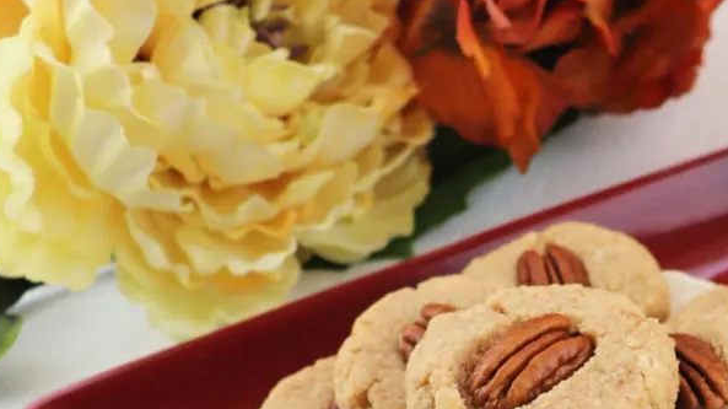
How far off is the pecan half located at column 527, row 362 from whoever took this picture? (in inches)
18.2 inches
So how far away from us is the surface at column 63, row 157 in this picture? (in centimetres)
54.5 centimetres
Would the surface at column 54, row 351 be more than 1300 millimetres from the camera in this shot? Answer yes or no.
no
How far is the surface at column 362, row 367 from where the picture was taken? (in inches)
19.3 inches
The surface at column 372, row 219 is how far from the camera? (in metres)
0.611 metres
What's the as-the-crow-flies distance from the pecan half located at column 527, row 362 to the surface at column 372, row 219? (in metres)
0.165 metres
